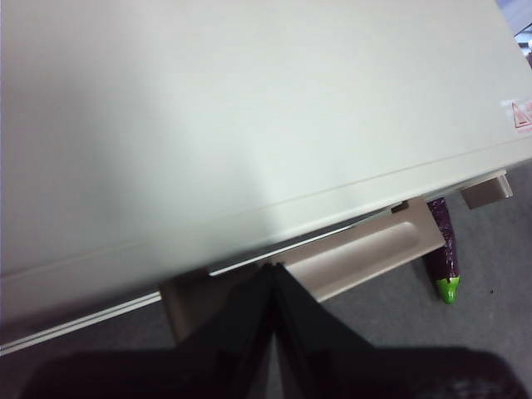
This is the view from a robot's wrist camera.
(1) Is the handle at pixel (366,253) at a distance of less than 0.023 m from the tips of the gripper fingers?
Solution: no
